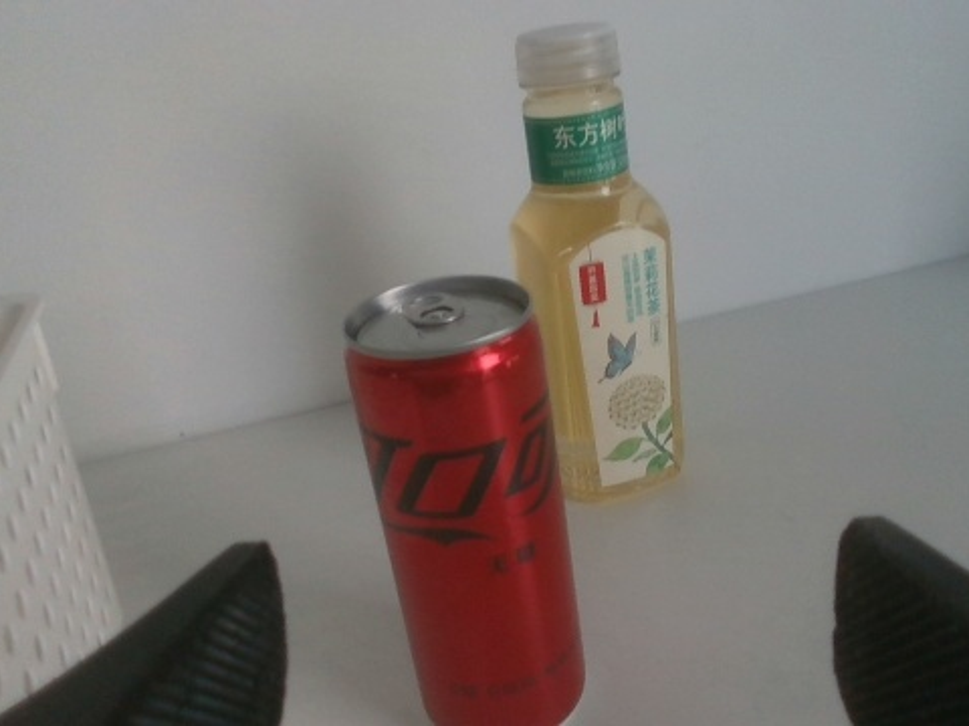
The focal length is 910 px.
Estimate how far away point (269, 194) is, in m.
0.495
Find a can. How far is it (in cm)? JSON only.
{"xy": [447, 380], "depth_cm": 23.4}
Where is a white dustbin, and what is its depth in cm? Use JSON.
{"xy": [3, 601], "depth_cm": 23.2}
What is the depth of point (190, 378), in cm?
53.3
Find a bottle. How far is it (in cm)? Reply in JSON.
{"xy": [590, 228], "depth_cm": 35.9}
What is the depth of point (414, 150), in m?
0.503
